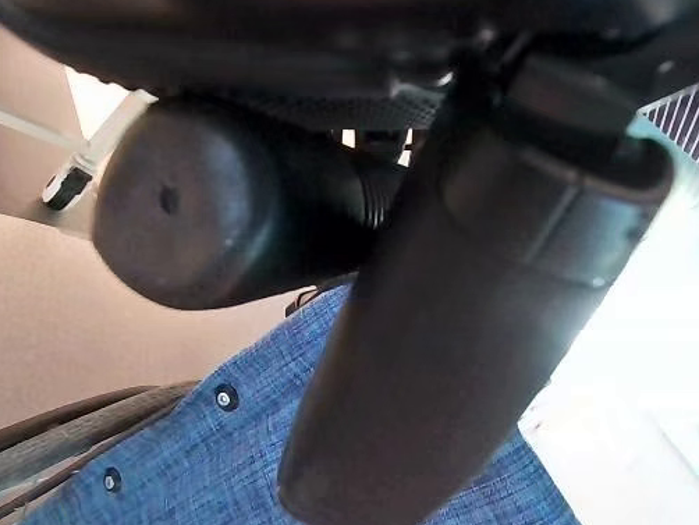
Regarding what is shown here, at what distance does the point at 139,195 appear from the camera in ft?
0.20

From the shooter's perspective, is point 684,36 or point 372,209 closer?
point 684,36

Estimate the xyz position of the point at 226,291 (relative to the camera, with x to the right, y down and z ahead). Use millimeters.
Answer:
(-18, 4, 62)

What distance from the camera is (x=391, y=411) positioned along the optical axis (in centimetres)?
5.8

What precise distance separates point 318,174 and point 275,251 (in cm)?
1.7

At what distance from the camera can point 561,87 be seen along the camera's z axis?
0.157 ft

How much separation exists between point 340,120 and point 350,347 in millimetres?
39

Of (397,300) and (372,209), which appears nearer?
(397,300)

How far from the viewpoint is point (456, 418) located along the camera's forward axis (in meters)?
0.06

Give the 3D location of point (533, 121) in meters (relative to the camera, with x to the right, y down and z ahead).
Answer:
(0.021, -0.016, 0.049)

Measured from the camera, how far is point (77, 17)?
0.05 m

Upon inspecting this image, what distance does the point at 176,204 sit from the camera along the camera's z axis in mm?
61

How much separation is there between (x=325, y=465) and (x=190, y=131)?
0.174 feet

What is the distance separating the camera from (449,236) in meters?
0.05

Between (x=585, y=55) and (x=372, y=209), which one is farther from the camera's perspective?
(x=372, y=209)

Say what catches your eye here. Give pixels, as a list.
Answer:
- black rubber push handle [230,202]

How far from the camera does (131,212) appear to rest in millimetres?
63

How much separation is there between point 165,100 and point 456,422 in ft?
0.20
